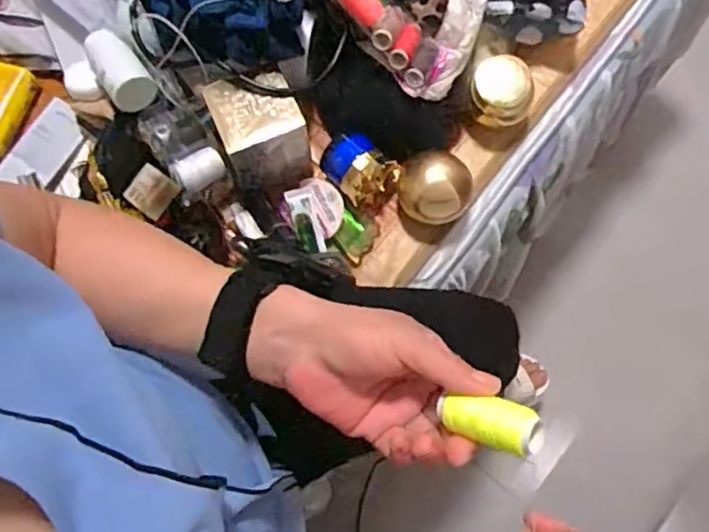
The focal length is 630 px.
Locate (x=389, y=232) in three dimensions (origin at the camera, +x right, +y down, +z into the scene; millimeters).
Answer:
(38, -36, 672)

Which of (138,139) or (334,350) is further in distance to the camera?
(138,139)

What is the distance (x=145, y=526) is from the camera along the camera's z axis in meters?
0.223

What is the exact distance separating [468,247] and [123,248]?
389 millimetres

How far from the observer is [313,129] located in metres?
0.690

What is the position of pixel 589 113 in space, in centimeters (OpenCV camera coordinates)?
(27.7, -18.0, 73.3)

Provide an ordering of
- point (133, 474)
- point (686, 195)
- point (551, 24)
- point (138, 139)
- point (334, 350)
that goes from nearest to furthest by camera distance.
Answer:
point (133, 474) < point (334, 350) < point (138, 139) < point (551, 24) < point (686, 195)

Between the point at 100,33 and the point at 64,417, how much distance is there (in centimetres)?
50.4

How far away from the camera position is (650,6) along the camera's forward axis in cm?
73.9

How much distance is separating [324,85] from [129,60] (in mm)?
198

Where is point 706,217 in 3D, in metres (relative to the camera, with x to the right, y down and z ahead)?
(0.899, -0.125, 1.579)

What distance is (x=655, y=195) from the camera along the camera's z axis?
5.445 feet

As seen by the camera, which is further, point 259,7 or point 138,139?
point 138,139

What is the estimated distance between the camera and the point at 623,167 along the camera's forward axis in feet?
4.565

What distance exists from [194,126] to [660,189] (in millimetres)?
1422

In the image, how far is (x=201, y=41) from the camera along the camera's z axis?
0.588 metres

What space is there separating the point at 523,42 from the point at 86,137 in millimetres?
489

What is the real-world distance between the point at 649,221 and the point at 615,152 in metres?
0.412

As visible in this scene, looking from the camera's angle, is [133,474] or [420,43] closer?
[133,474]

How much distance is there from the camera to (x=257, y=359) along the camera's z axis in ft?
1.138

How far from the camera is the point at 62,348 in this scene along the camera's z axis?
23.9cm

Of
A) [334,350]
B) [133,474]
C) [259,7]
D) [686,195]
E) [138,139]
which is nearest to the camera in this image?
[133,474]

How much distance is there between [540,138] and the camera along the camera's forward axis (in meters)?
0.698
